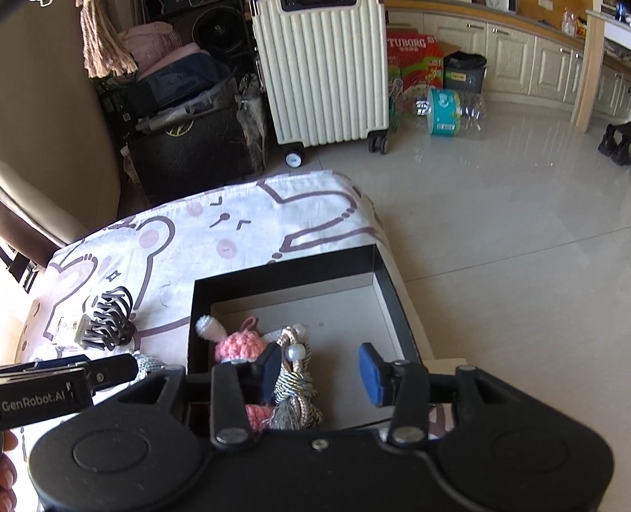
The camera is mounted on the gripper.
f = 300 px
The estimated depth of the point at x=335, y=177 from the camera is 20.5 in.
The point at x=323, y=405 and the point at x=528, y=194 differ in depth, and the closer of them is the point at x=323, y=405.
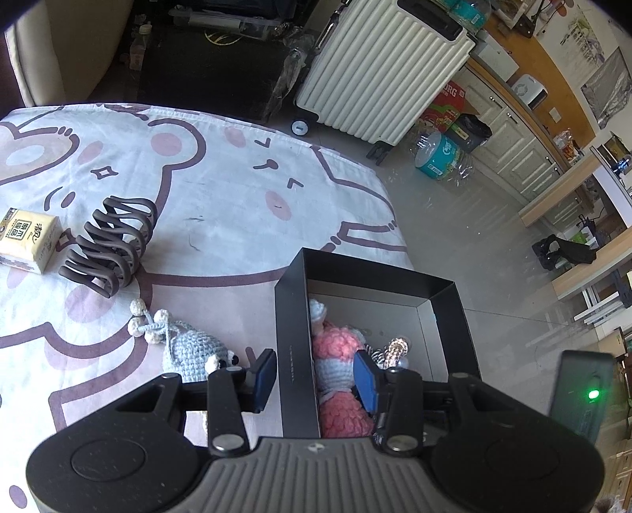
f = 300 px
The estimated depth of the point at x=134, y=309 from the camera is 8.2 in.
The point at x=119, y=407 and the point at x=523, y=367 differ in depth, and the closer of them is the point at x=119, y=407.
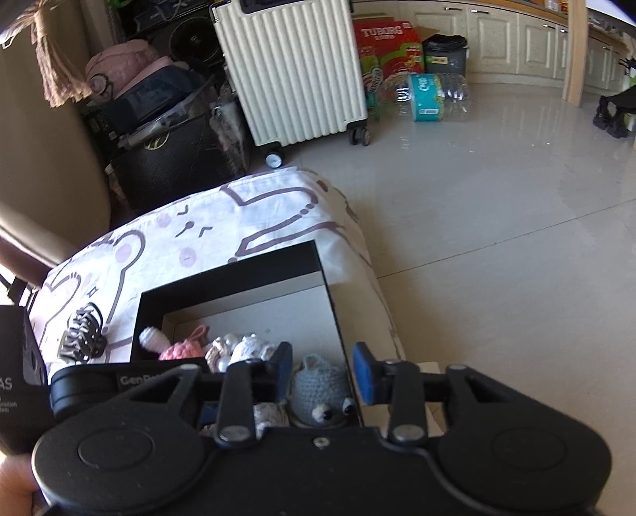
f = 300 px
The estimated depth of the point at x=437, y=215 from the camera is 23.7 in.
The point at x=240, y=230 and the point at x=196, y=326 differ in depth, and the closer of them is the point at x=196, y=326.
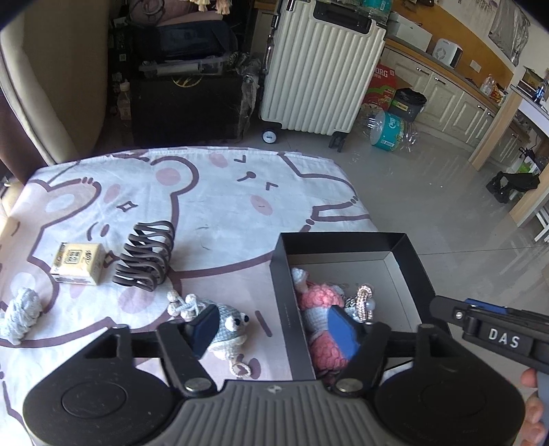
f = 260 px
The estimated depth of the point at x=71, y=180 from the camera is 14.4 in.
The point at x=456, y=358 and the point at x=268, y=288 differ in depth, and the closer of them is the point at x=456, y=358.
